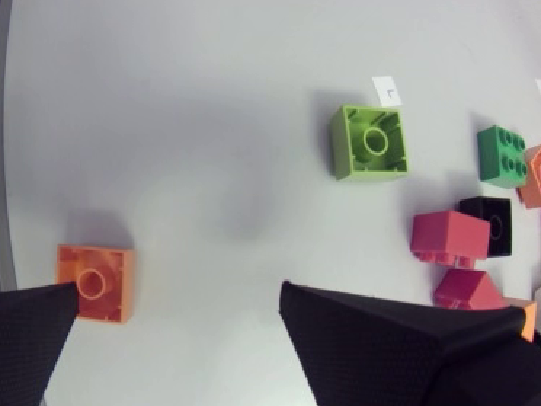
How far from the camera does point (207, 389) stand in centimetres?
14.1

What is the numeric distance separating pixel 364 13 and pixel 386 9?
0.068 ft

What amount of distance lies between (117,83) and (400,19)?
7.28 inches

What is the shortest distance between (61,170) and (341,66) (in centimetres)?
16.0

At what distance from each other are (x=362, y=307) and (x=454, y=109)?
173mm

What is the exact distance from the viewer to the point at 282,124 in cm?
16.2

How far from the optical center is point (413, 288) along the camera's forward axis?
165 mm

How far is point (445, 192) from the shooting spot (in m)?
0.17

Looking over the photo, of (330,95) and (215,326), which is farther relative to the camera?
(330,95)

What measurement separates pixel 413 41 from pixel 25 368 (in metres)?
0.25

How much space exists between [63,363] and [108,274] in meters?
0.06

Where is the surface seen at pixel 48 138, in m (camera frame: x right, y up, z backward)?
(-0.113, 0.035, -0.141)

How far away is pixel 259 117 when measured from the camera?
6.33 inches

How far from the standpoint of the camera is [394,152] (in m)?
0.15

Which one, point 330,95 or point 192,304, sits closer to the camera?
point 192,304

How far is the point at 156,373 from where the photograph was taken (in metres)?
0.14

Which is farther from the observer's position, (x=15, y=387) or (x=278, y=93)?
(x=278, y=93)

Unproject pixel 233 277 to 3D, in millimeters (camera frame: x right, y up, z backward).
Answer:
(-16, -34, -149)

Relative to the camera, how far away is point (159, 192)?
0.486 ft

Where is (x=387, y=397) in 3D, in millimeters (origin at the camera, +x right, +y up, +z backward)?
(26, -37, -54)

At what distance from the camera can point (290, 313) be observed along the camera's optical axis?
100 mm

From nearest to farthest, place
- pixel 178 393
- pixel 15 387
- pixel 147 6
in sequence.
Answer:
pixel 15 387 < pixel 178 393 < pixel 147 6

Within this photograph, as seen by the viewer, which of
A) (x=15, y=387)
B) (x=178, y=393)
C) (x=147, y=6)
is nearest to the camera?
(x=15, y=387)
